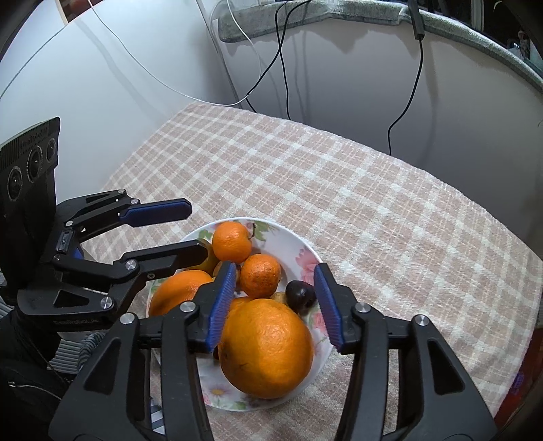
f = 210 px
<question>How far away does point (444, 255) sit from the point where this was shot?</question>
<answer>around 16.1 cm</answer>
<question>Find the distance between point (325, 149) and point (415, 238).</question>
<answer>around 16.3 cm</answer>
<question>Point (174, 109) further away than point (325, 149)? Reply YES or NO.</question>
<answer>YES</answer>
